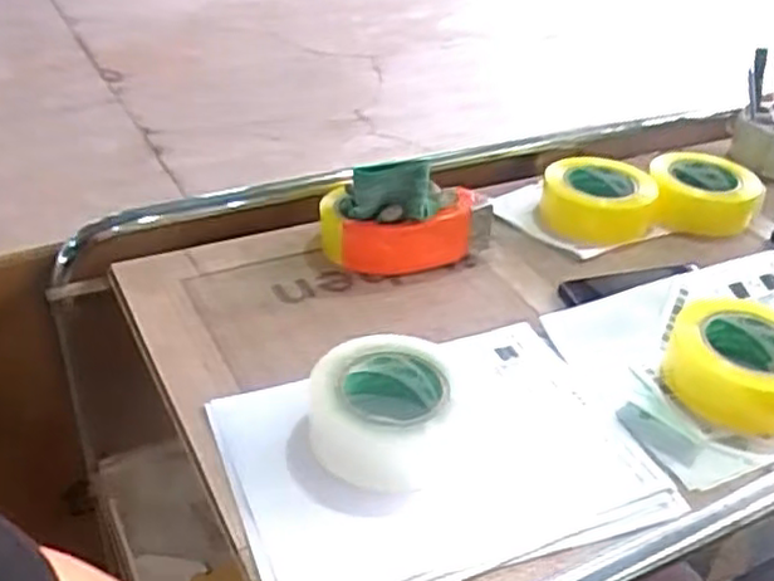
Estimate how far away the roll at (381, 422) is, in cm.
61.7
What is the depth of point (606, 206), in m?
0.889
